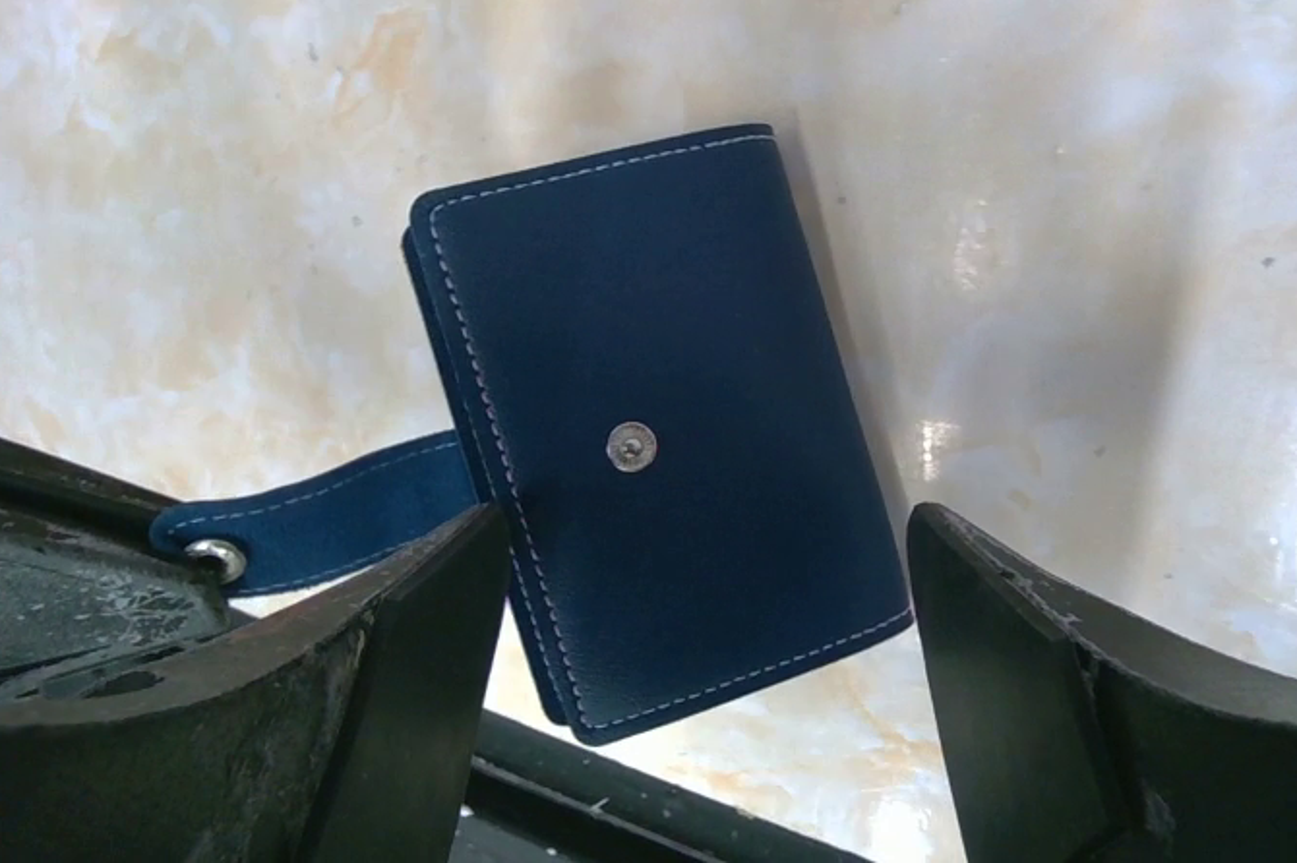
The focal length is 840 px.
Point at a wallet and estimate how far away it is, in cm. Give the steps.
Position in the image: (659, 438)
Opposite edges: (244, 550), (842, 369)
Size in the image = √((842 − 244)² + (550 − 369)²) = 625 px
True size ≈ 11.1 cm
Depth = focal length × true size ÷ size in the image = 840 × 11.1 ÷ 625 = 14.9 cm
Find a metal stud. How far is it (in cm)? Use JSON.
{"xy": [213, 552], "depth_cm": 13.6}
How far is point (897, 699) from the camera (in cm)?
18.4
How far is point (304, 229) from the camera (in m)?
0.237
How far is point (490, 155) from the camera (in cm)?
20.5
